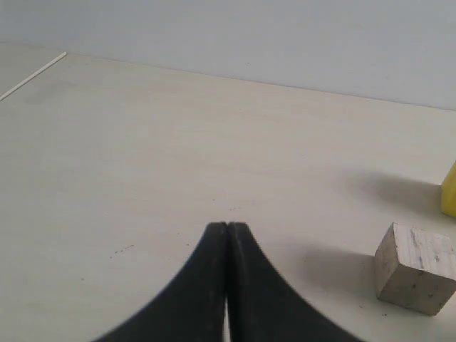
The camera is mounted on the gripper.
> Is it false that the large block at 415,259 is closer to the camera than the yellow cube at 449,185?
no
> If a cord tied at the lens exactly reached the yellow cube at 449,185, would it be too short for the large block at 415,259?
no
